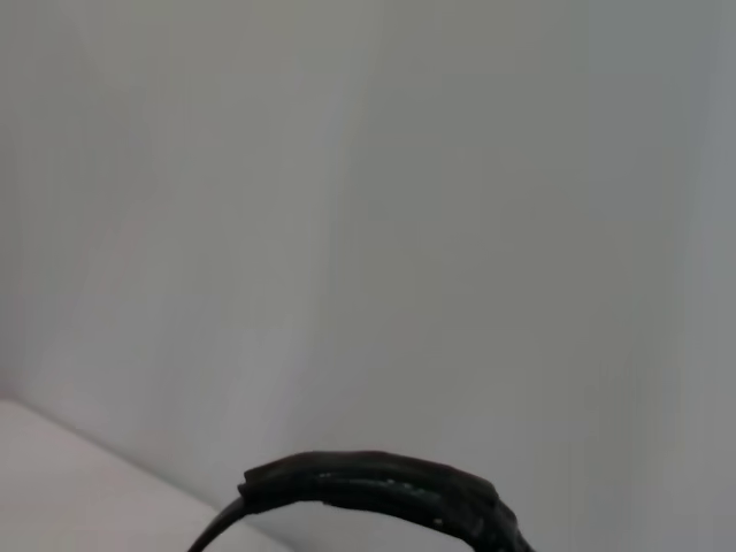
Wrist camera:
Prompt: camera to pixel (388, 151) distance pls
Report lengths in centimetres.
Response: roughly 52.5 cm

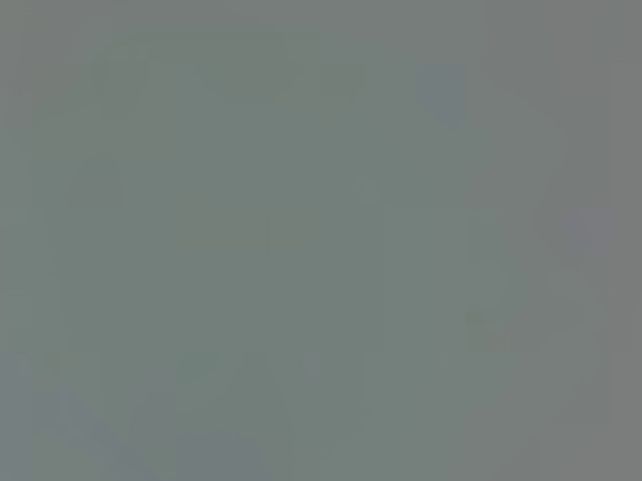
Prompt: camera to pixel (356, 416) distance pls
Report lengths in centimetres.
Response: roughly 39.7 cm

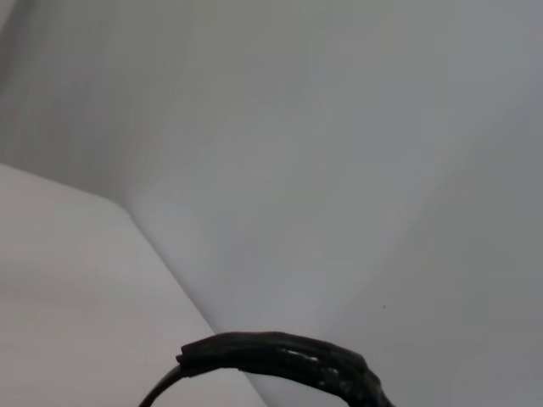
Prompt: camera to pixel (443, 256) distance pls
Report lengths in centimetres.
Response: roughly 47.0 cm

